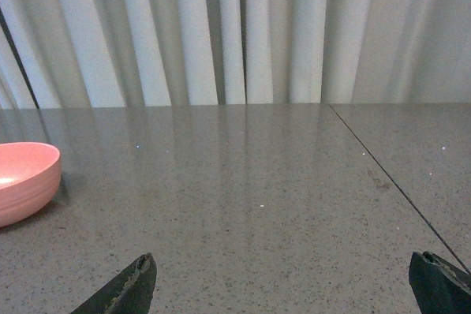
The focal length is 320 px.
Operator: Determine the left-right offset of the bowl near (28, 166) from the fingertips. Use millimetres. Use signs: + is right.
Robot: -279
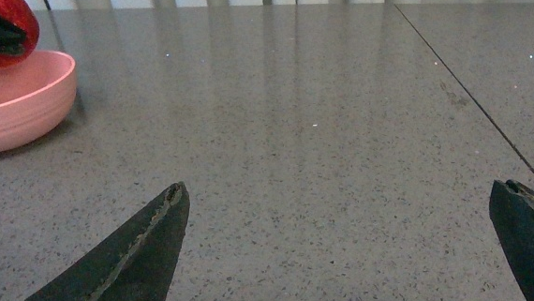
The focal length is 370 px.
Operator: Determine the left-right offset of the apple near (18, 22) from the fingertips. Use millimetres. Count right as positive.
Robot: -261
